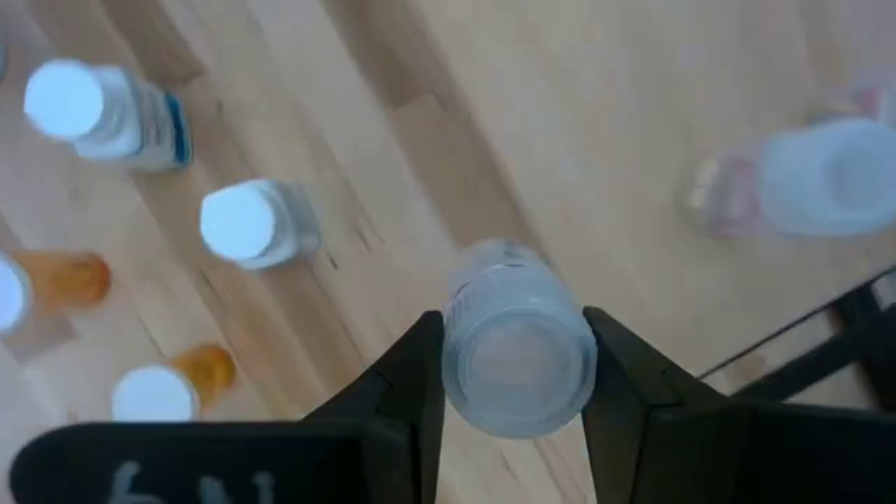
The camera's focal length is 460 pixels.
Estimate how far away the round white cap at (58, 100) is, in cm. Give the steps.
Actual size ≈ 3.9 cm
Edges: (24, 100), (102, 100)
Apparent size = 102 - 24 = 78 px
Depth = focal length × actual size / apparent size = 460 × 3.9 / 78 = 23.0 cm
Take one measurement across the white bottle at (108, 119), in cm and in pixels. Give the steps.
Actual size ≈ 5.3 cm
Edges: (99, 159), (121, 68)
Apparent size = √((121 - 99)² + (159 - 68)²) = 94 px
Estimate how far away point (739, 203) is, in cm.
18.1
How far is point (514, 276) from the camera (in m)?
0.095
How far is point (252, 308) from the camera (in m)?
0.323
